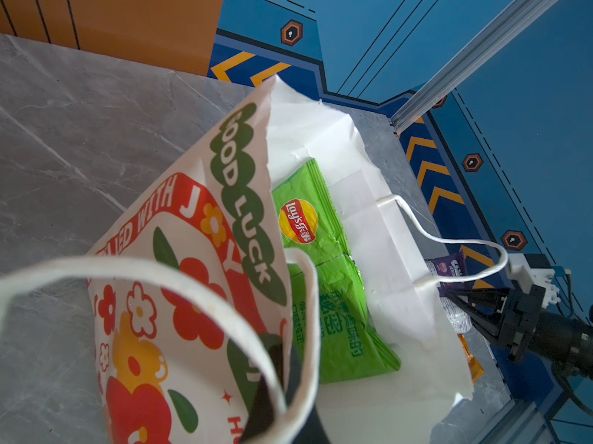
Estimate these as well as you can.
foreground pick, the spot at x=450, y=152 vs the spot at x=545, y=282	spot at x=545, y=282
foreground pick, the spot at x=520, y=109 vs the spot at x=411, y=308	spot at x=411, y=308
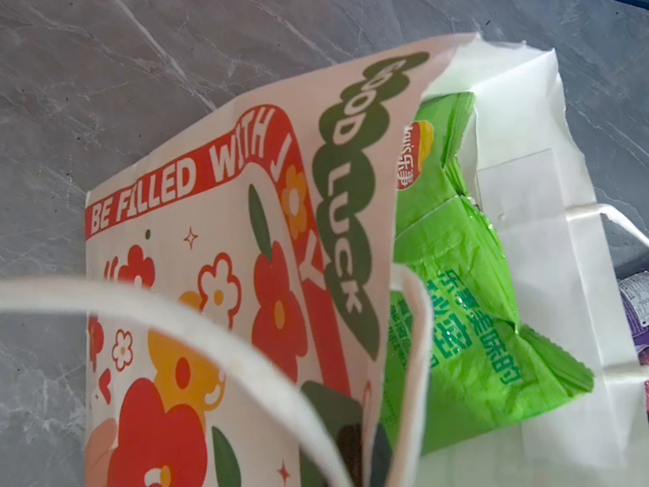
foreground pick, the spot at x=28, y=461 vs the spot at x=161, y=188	spot at x=161, y=188
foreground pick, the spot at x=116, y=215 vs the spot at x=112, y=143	spot at x=116, y=215
